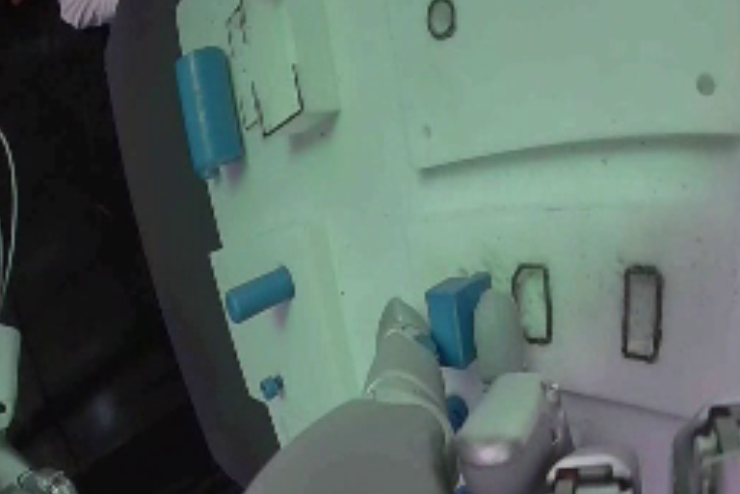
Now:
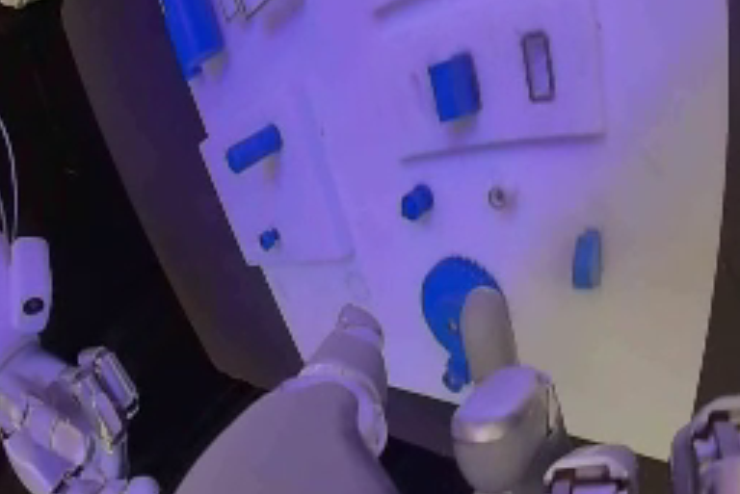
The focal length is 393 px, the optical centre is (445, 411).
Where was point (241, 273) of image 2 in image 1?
[244, 404]
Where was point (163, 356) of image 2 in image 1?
[166, 424]
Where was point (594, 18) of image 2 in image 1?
[729, 264]
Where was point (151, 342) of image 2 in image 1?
[157, 406]
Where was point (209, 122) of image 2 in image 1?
[224, 233]
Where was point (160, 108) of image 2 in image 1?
[179, 195]
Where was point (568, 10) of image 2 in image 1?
[697, 245]
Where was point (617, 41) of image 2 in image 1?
out of view
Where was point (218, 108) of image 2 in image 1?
[231, 225]
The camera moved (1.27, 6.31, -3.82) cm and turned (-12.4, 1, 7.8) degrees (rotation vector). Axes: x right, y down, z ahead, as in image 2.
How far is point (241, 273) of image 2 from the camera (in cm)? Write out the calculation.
Same point in image 1: (244, 404)
Lens distortion: too large to triangulate
Depth ≈ 39.1 cm
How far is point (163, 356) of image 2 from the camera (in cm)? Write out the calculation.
Same point in image 1: (166, 424)
Lens distortion: too large to triangulate
Depth ≈ 101.8 cm
